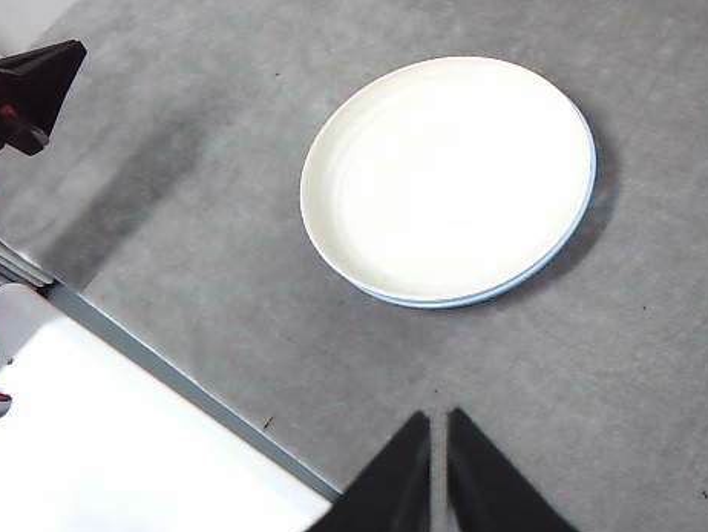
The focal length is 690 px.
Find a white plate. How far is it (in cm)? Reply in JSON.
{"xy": [448, 177], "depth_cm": 49.6}
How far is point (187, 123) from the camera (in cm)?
61.7
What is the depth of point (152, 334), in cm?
51.2
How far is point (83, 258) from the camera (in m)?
0.569
